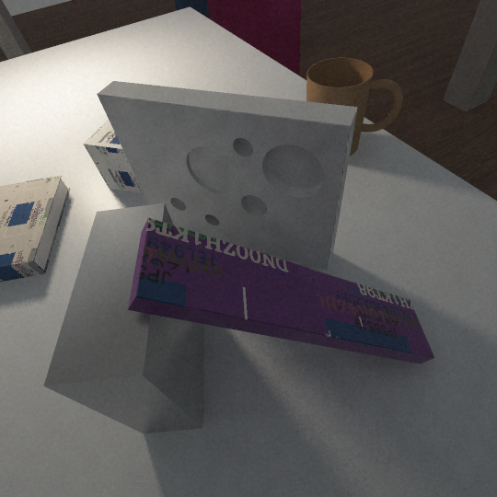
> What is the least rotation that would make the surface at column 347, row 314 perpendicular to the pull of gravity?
About 37°.
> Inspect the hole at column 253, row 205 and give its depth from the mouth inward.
About 0.4 in.
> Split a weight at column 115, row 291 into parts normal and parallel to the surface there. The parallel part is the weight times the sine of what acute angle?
About 0°.
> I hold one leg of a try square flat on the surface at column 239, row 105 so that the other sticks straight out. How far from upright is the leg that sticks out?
About 0°.
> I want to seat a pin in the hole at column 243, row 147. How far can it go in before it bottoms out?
About 0.4 in.
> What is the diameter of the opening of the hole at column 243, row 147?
About 0.7 in.
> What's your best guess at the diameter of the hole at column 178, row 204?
About 0.7 in.
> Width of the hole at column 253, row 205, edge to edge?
About 1.0 in.
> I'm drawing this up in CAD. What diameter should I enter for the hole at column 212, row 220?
About 0.6 in.
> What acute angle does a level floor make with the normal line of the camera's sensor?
About 52°.
